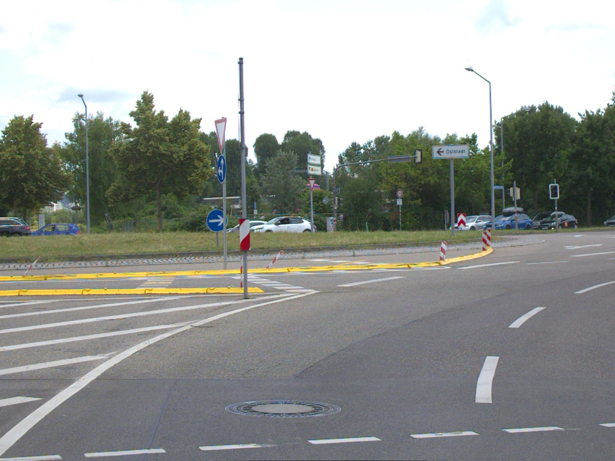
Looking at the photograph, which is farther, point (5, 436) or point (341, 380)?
point (341, 380)

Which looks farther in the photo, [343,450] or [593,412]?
[593,412]

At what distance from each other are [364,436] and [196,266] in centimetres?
2062

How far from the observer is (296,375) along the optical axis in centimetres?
1158

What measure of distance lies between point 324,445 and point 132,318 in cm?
902

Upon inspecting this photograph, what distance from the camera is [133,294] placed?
69.8 ft

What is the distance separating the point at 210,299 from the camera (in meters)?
20.6

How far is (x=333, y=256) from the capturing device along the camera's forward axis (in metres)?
32.9

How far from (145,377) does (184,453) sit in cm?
347

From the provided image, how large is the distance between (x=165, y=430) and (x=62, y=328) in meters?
7.27

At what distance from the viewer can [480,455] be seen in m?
7.97

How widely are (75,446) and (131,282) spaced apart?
16.0m

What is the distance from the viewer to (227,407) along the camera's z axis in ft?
32.2

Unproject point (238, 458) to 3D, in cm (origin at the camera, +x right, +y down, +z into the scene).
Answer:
(-41, 136, 795)

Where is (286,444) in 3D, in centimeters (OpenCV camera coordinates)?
(-13, 134, 830)

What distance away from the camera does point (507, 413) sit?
9667 mm

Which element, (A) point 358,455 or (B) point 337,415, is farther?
(B) point 337,415

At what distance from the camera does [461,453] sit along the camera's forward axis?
810cm

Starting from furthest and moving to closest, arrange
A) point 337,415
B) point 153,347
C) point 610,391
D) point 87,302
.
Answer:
1. point 87,302
2. point 153,347
3. point 610,391
4. point 337,415

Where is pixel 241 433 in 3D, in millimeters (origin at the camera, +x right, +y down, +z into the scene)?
(-440, 1338, 8740)

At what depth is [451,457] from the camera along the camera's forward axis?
7975 mm

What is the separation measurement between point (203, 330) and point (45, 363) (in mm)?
3421

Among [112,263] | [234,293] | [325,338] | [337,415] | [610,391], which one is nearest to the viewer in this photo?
[337,415]
